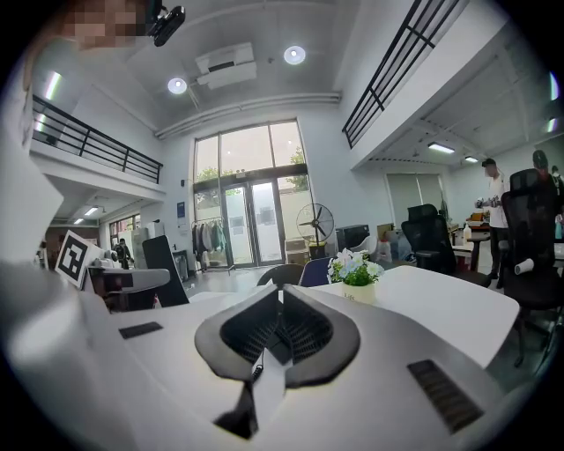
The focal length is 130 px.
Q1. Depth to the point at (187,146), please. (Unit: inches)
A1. 135.3

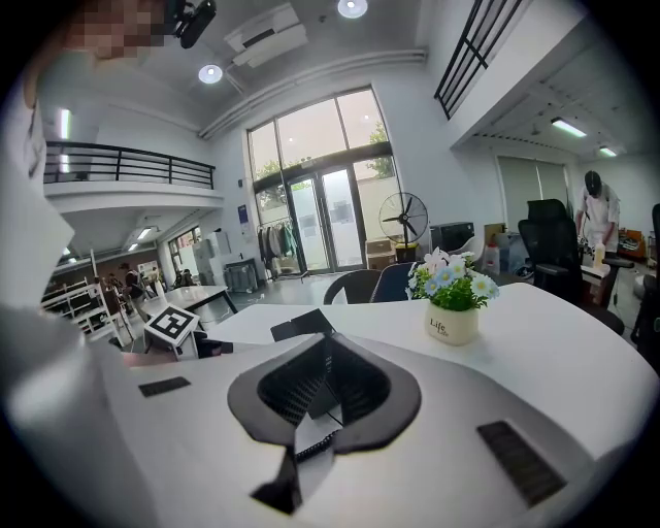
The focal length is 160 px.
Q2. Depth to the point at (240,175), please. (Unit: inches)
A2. 135.1

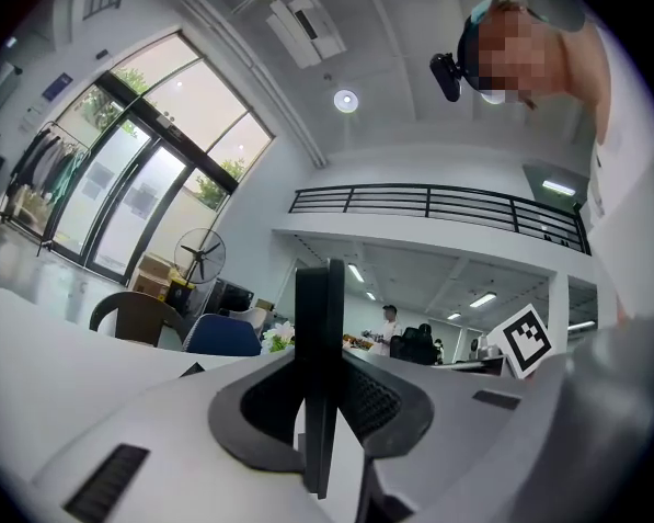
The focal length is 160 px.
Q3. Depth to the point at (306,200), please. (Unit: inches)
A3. 152.4

